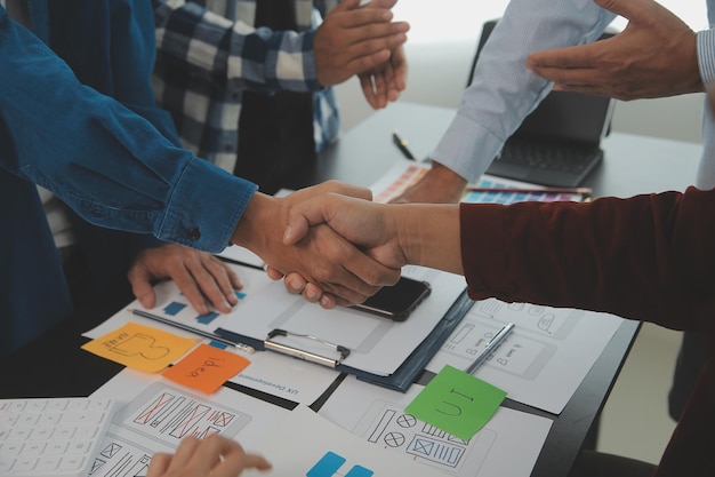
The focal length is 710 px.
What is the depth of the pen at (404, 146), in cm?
166.1
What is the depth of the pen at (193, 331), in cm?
103.6
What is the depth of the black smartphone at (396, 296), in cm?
106.8
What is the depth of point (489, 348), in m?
0.98
